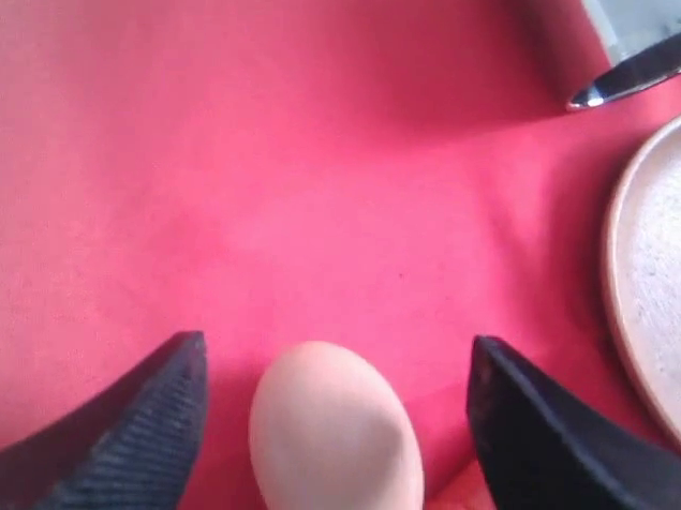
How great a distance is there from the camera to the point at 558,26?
0.177 m

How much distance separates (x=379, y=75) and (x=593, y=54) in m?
0.071

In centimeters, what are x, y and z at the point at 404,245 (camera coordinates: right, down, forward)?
(2.2, -0.3, 17.8)

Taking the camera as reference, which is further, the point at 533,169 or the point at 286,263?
the point at 533,169

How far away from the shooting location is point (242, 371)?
16.0 cm

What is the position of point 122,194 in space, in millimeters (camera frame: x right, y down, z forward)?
(-67, -19, 163)

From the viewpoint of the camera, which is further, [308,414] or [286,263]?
[286,263]

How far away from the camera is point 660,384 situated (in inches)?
6.94

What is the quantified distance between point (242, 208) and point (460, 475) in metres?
0.106

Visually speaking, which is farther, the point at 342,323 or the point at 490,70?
the point at 490,70

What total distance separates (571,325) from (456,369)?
0.045m

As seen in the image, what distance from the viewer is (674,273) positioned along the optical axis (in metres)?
0.191

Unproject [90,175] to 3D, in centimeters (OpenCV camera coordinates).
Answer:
(-7.7, -2.5, 16.2)

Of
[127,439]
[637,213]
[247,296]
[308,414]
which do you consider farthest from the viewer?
[637,213]

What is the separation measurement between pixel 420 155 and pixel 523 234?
0.151 feet

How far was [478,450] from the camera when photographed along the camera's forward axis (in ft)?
0.371

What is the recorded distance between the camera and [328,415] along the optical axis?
128 millimetres

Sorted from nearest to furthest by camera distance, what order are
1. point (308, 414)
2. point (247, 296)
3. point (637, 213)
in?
1. point (308, 414)
2. point (247, 296)
3. point (637, 213)

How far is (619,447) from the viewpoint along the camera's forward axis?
77mm

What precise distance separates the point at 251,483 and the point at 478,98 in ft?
0.499

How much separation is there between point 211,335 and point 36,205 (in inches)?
2.53

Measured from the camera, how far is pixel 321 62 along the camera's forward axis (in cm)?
18.7

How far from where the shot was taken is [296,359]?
0.138 meters
